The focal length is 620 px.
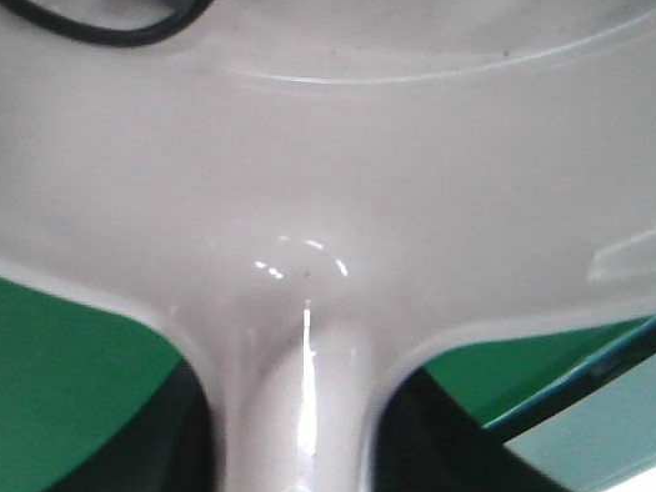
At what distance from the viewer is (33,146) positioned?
151 mm

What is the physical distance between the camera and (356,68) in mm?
145

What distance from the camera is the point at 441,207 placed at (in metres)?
0.160

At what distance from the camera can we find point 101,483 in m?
0.073

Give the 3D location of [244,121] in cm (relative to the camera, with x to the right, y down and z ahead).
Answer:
(-2.1, -3.1, 14.9)

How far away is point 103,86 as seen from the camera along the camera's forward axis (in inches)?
5.73

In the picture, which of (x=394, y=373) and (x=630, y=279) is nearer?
(x=394, y=373)

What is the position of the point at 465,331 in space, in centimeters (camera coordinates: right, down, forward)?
(3.5, 2.2, 16.0)

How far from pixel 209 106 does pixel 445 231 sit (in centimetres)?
6.8

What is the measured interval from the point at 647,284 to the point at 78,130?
0.523 feet

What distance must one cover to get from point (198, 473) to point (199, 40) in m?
0.102

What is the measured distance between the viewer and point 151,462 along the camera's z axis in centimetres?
7.8

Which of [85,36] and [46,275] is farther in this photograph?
[46,275]

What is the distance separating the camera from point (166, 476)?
8.6 centimetres

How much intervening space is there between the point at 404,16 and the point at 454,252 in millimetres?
62

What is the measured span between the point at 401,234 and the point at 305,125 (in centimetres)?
3.7

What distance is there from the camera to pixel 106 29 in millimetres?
135

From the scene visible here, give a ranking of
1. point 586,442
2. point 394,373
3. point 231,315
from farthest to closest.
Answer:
point 586,442
point 231,315
point 394,373

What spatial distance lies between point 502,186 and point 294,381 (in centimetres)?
7.7

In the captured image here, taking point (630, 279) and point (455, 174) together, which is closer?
point (455, 174)

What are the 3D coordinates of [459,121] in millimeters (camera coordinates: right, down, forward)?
(32, -30, 152)

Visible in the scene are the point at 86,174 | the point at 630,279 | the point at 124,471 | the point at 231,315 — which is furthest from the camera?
the point at 630,279

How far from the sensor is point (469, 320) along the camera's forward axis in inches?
6.51
